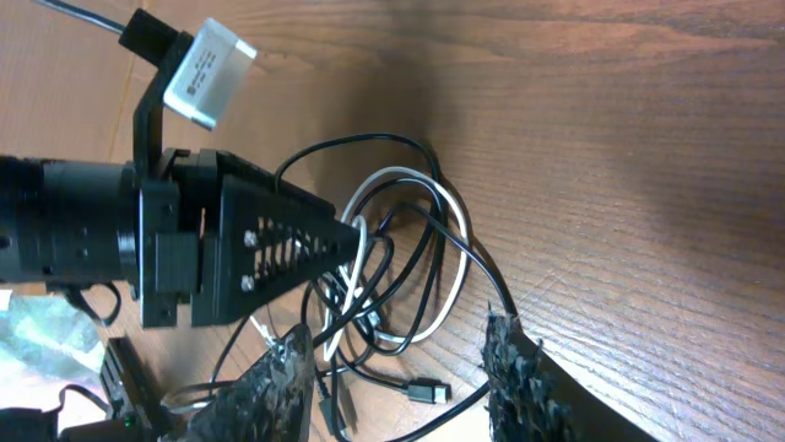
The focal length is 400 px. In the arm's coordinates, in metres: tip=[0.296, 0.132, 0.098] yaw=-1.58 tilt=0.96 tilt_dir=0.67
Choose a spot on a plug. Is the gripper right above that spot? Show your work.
Plug: at (429, 392)
Spot straight below the gripper: (554, 348)
Offset right in the image ~ -0.065 m
Offset up in the image ~ -0.024 m
Image right, in the arm's axes = (cos(yaw), sin(yaw)) = (cos(-1.58), sin(-1.58)) = (-0.009, -1.000)
Image up, in the arm's axes = (-sin(yaw), cos(yaw)) = (1.000, -0.009)
Move = offset right * image right + offset up * image up = -0.065 * (-0.009, -1.000) + (-0.024) * (1.000, -0.009) = (-0.023, 0.065) m
Target = tip + move = (0.296, 0.132) + (-0.023, 0.065) = (0.273, 0.197) m
Distance to move = sqrt((-0.023)**2 + 0.065**2) = 0.069 m
Lined up (within 0.02 m)? 0.069 >= 0.02, so no
